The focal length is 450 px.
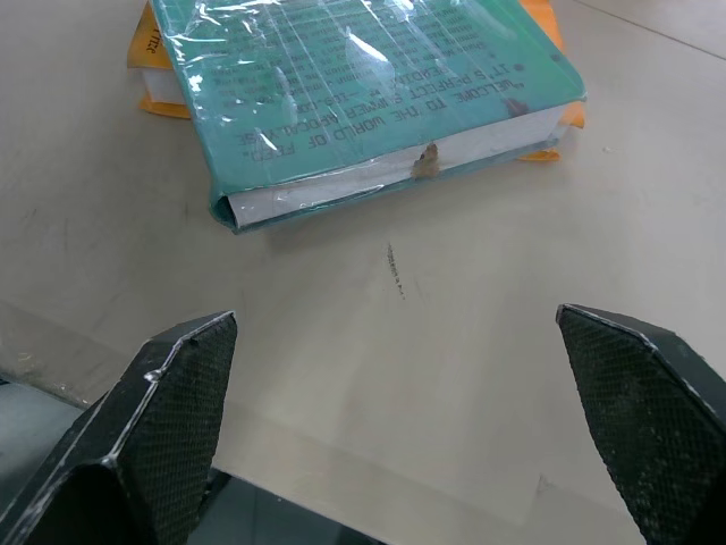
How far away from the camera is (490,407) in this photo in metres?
0.163

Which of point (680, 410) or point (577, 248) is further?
point (577, 248)

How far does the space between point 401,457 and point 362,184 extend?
10.2cm

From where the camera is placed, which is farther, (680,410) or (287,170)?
(287,170)

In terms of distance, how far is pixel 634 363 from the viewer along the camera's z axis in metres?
0.074

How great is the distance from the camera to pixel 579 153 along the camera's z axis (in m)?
0.228

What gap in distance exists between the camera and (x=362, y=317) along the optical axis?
174 millimetres

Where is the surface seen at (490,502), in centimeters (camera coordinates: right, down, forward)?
(4.5, 7.9, 15.0)

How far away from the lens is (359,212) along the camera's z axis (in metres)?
0.196

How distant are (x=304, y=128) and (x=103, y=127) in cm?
10.2

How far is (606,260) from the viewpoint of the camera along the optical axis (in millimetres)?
199

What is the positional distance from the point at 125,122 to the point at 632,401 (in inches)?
8.64

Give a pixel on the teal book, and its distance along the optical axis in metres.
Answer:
(363, 103), 0.175 metres

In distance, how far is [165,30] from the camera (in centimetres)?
18.8

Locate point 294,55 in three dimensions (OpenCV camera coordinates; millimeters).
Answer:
(-28, -91, 187)

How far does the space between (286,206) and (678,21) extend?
0.323m

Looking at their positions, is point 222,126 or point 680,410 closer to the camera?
point 680,410

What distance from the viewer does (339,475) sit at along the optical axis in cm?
15.0
